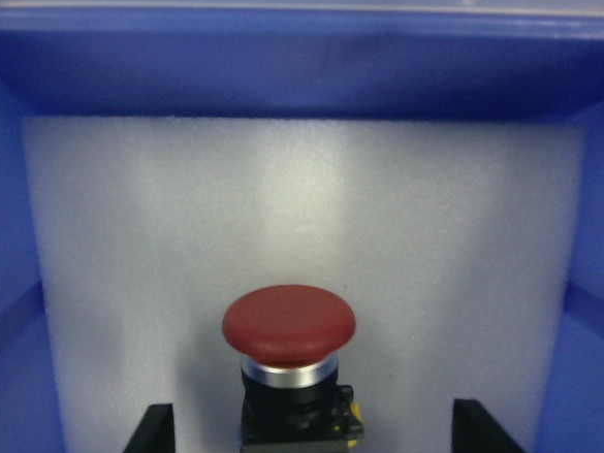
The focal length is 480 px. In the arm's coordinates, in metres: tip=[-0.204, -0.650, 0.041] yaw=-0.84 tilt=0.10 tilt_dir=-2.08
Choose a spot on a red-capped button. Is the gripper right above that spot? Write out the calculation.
Red-capped button: at (284, 325)
Where the gripper would land: (311, 415)
Gap right in the picture: about -0.009 m
Gap up in the picture: about 0.038 m
Picture right, in the arm's axes = (cos(yaw), sin(yaw)) = (cos(-0.84), sin(-0.84)) = (0.667, -0.745)
Picture up, in the arm's axes = (-sin(yaw), cos(yaw)) = (0.745, 0.667)
Move = gap right * picture right + gap up * picture up = -0.009 * (0.667, -0.745) + 0.038 * (0.745, 0.667) = (0.022, 0.032) m
Goal = tip + move = (-0.204, -0.650) + (0.022, 0.032) = (-0.182, -0.618) m
Distance to move = sqrt(0.022^2 + 0.032^2) = 0.039 m
Lined up (within 0.02 m)? 0.039 >= 0.02, so no
